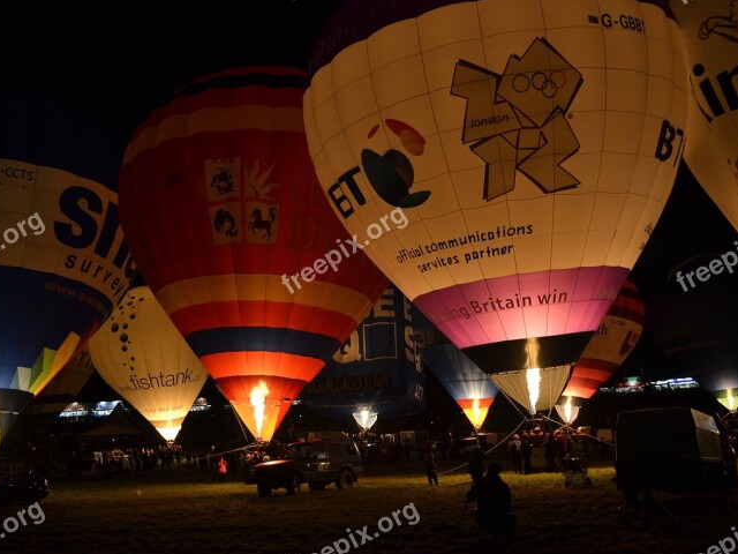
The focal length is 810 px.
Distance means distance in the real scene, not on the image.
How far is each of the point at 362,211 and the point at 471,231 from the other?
92.4 inches

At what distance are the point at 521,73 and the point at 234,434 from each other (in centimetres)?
4862

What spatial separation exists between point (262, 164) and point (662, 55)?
8.83m

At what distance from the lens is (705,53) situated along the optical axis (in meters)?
15.5

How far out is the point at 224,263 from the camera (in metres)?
18.5

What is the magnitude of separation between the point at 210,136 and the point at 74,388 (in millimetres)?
26789

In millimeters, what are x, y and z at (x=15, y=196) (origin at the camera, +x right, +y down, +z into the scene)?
(-8164, -1850, 18719)

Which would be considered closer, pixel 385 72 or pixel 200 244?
pixel 385 72

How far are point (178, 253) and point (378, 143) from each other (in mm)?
7135

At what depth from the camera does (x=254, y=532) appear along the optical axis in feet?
32.1

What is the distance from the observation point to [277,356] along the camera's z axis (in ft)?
61.4

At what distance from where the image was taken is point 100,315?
2115cm

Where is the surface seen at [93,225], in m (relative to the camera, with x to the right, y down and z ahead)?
(-6.90, -1.29, 20.31)

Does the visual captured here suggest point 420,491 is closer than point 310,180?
Yes

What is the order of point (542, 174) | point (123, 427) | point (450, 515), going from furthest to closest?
point (123, 427) > point (542, 174) > point (450, 515)

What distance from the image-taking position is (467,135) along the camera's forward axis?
12853 mm

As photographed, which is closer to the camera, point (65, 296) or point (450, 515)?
point (450, 515)

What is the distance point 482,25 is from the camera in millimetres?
12890

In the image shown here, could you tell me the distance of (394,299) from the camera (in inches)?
1335

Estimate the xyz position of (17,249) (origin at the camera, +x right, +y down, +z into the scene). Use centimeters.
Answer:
(-807, -62, 1861)

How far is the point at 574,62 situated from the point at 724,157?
5.47 metres

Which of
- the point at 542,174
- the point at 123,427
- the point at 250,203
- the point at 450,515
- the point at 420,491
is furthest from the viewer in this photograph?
the point at 123,427

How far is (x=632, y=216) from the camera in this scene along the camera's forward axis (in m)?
13.6
